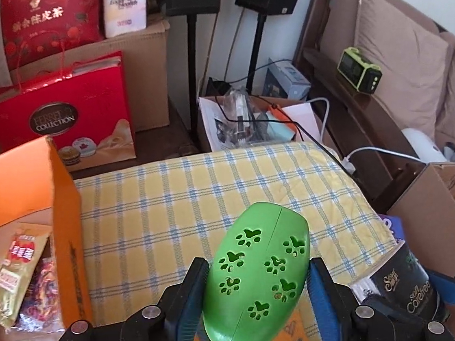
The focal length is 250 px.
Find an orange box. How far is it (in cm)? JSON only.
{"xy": [45, 194], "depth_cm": 21.1}
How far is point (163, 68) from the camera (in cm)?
48.1
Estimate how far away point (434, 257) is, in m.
0.32
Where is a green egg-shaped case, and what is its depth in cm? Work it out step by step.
Location: (260, 265)
Opposite edges: (212, 260), (298, 298)
Apparent size = √((298 - 212)² + (298 - 260)²) = 94 px
True size ≈ 4.1 cm
Depth = focal length × true size / apparent size = 250 × 4.1 / 94 = 10.9 cm
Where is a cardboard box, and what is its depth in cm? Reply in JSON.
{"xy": [144, 47], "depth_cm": 41.5}
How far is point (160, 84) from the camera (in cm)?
50.9
